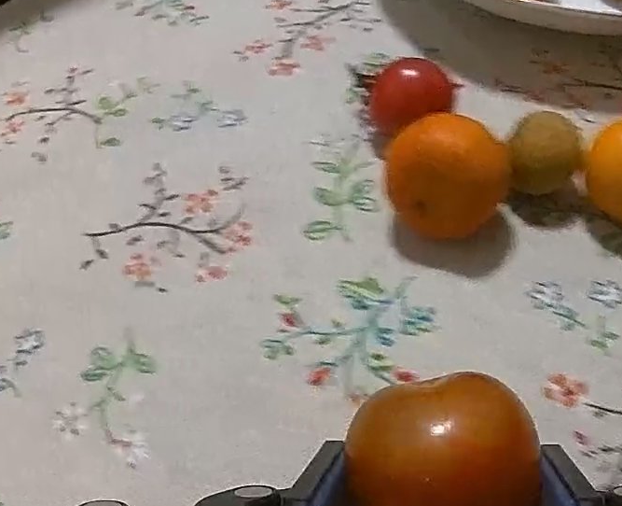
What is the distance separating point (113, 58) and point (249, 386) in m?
0.16

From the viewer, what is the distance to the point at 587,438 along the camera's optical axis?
0.526ft

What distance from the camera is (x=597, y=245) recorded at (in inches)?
7.60

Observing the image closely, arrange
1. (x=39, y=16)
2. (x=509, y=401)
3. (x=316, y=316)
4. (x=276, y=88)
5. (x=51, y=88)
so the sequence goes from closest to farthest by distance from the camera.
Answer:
(x=509, y=401) → (x=316, y=316) → (x=276, y=88) → (x=51, y=88) → (x=39, y=16)

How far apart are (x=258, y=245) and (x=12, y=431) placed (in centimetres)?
9.2

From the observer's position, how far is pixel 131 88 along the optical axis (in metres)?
0.26

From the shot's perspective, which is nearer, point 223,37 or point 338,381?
point 338,381

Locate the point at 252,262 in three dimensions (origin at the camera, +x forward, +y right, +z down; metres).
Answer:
(0.206, -0.017, 0.003)

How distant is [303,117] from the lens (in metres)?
0.24

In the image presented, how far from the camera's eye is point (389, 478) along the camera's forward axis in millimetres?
120

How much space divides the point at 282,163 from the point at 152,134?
53 mm

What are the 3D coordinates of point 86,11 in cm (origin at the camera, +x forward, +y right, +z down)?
(30.2, -10.9, -11.2)

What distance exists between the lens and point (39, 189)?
23.7cm

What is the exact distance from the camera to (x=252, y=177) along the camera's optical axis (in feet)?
0.74

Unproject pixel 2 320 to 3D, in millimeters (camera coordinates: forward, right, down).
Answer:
(206, -99, 20)

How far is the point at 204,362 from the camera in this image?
188 millimetres

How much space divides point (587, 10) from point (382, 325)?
122 mm

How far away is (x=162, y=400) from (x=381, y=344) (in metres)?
0.06

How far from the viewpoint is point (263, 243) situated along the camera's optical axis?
21.0 centimetres

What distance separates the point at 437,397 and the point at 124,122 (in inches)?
6.84

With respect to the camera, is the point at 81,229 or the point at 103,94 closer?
the point at 81,229

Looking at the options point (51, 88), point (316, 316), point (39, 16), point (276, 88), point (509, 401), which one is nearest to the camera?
point (509, 401)

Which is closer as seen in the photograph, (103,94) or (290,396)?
(290,396)
